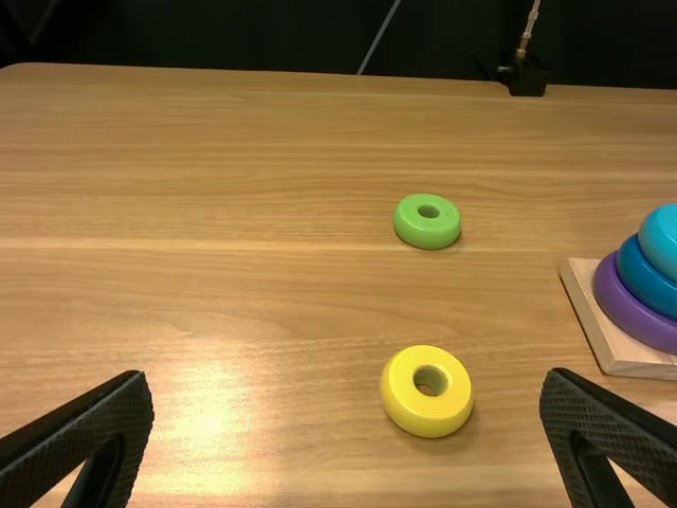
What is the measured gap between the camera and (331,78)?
0.555 meters

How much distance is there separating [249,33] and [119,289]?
1.476ft

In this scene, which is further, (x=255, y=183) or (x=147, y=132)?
(x=147, y=132)

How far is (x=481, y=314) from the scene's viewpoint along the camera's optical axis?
27.1cm

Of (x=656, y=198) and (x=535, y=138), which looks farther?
(x=535, y=138)

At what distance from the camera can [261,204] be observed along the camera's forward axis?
346 millimetres

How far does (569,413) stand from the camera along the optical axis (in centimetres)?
7.2

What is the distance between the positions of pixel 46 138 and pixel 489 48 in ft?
1.906

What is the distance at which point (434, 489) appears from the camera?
7.57 inches

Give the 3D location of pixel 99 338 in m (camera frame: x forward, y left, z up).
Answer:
(0.243, 0.143, -0.051)

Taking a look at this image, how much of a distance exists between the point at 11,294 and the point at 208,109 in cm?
28.9

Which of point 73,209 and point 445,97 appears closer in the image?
point 73,209

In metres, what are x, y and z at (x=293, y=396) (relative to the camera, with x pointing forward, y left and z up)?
(0.223, 0.026, -0.078)

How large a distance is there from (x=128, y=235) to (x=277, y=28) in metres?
0.405

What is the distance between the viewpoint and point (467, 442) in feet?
0.687

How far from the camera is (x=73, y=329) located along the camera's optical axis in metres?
0.246

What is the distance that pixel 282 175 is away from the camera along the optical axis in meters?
0.380
